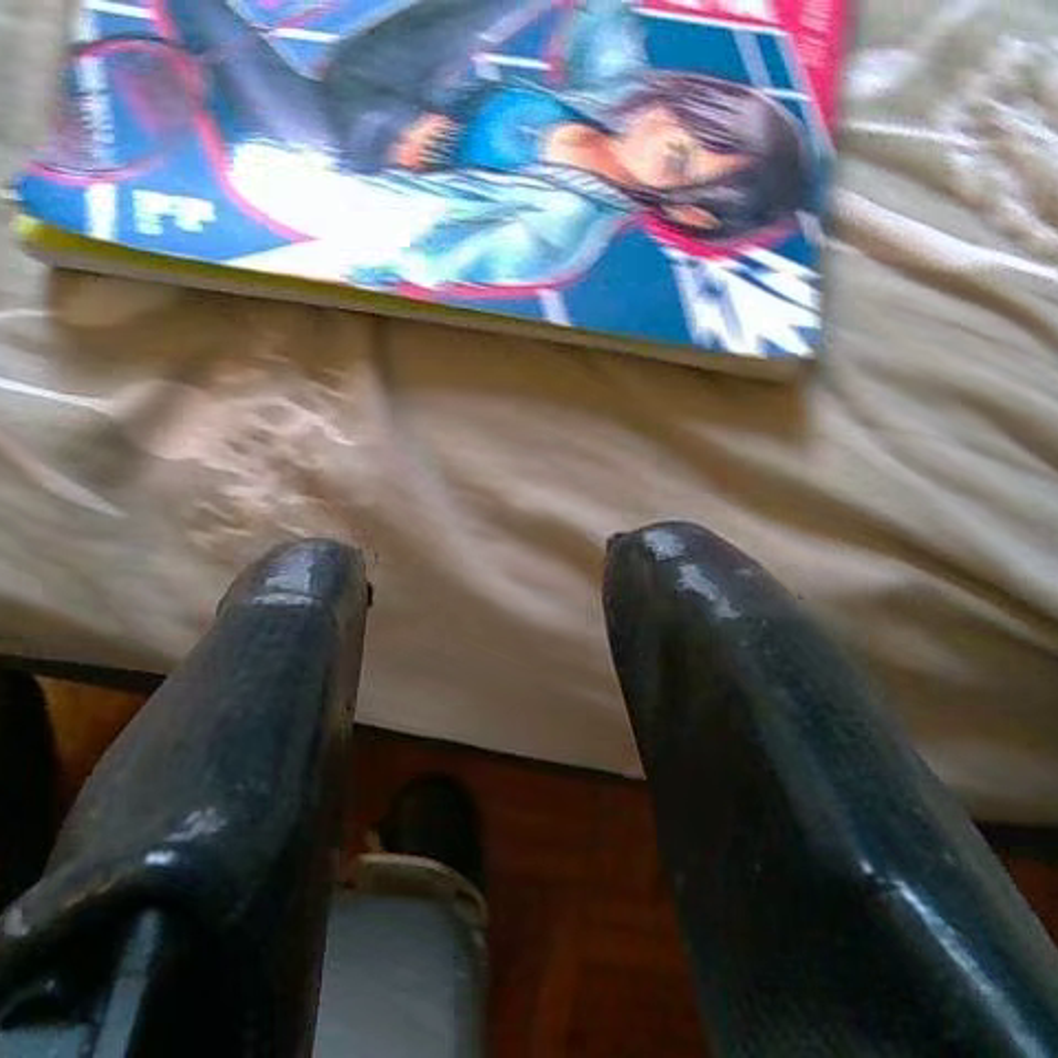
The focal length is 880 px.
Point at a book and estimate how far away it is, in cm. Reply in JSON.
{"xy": [600, 175], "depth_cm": 22.7}
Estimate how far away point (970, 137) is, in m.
0.233
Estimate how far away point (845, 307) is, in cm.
23.0
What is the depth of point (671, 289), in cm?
22.2
